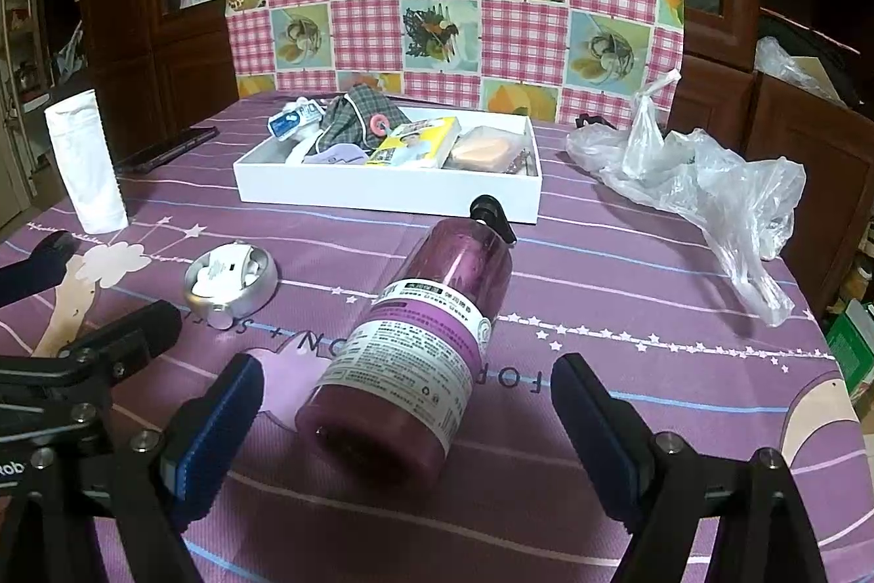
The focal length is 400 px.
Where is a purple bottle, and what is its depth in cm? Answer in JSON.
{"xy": [424, 337], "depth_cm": 14.4}
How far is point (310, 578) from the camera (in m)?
0.110
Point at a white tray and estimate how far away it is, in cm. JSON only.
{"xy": [383, 197], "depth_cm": 32.4}
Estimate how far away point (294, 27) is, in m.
0.606
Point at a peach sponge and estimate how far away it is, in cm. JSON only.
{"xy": [479, 149], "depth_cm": 34.3}
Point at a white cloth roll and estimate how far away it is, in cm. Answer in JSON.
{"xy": [86, 161], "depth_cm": 28.7}
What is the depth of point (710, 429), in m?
0.147
